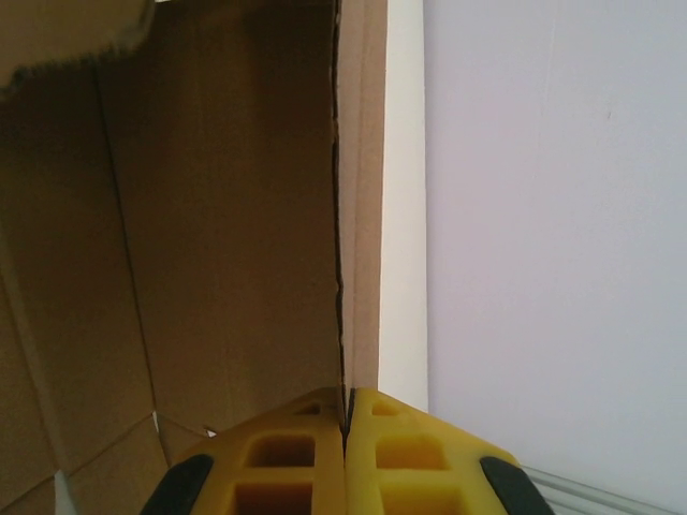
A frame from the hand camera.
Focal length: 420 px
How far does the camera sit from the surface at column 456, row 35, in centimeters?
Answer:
41.4
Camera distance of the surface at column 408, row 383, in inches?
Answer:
20.9
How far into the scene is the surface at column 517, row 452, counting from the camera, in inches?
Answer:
23.8
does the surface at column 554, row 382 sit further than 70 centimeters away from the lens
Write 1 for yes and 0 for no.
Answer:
0
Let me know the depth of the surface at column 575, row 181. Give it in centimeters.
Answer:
41.4
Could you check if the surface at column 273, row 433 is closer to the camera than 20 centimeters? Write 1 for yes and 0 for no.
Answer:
1
